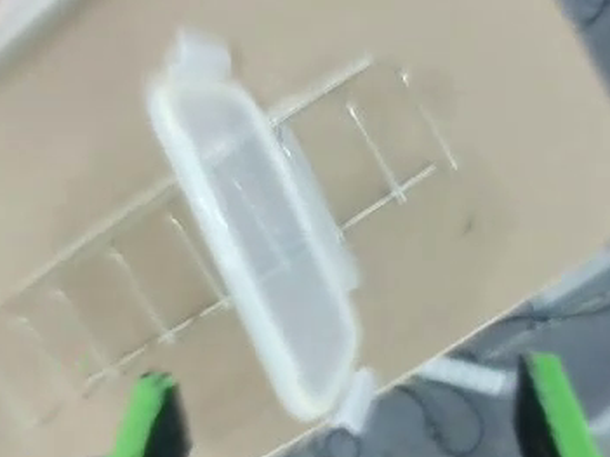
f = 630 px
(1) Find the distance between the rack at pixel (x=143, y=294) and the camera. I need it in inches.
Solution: Looks like 18in.
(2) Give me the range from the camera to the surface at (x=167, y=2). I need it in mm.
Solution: 416mm.
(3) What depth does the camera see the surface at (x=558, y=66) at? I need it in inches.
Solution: Its depth is about 17in.
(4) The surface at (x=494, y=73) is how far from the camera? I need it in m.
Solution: Roughly 0.42m.
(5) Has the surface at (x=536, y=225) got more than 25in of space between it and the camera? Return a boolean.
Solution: False
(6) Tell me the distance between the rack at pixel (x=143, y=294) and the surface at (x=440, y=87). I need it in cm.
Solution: Roughly 26cm in a straight line.
